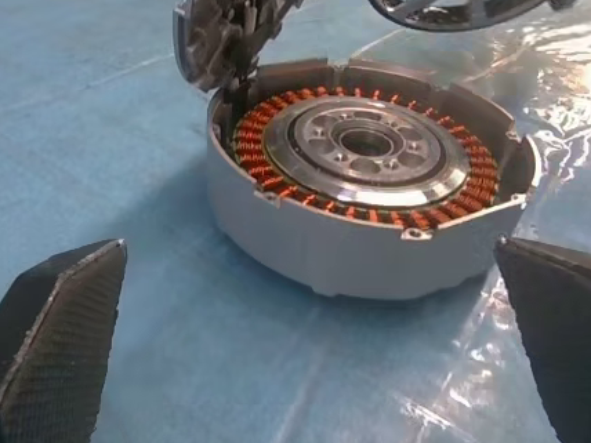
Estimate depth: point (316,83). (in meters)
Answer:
~0.191 meters
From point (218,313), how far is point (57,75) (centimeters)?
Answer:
~15.3 centimeters
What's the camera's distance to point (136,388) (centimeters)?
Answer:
~12.1 centimeters
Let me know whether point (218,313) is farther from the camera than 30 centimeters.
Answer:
no
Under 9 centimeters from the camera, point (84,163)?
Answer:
no
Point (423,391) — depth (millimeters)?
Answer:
~129 millimeters
